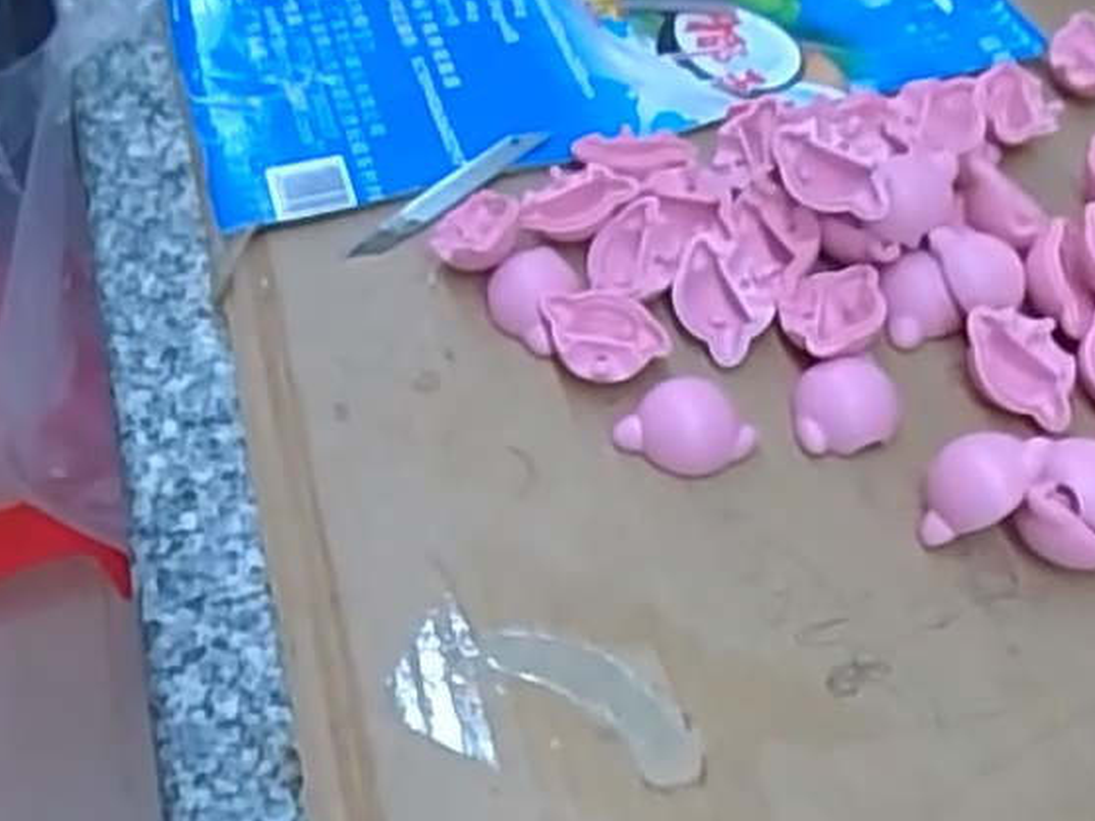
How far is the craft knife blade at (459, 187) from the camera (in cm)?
41.8
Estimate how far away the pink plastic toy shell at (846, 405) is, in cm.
35.7
